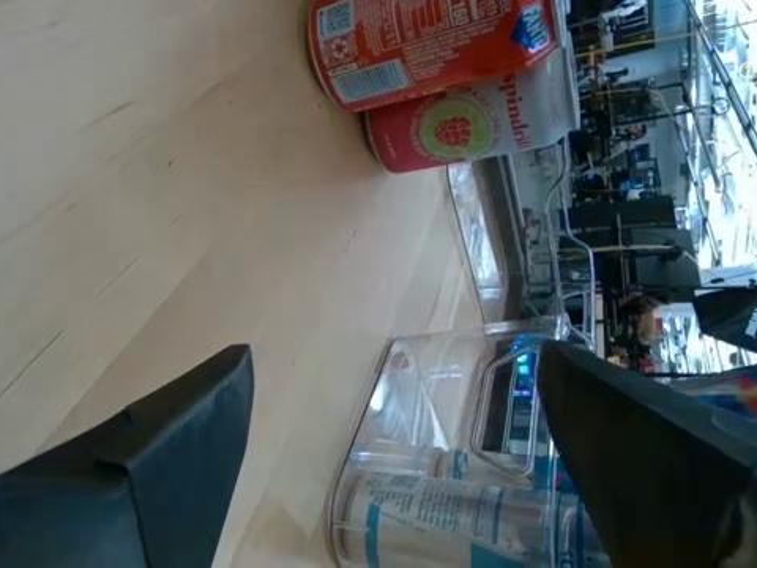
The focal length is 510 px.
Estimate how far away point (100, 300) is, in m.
0.154
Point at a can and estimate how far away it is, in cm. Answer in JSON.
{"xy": [399, 49], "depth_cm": 24.9}
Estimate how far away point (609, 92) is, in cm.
402.1
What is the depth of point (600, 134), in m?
4.060
